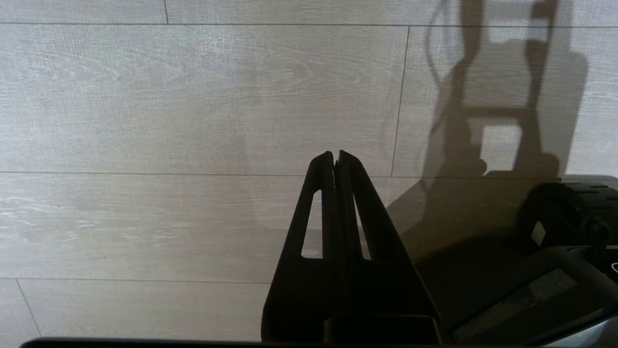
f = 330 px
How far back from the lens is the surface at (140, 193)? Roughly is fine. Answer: 47 centimetres
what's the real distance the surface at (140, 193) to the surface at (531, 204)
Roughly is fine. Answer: 55 centimetres
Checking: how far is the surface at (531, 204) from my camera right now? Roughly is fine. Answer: 45 centimetres
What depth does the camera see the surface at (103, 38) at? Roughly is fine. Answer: 39 centimetres
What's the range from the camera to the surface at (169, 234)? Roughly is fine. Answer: 50 centimetres
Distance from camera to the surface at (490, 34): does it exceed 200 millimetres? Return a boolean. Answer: True
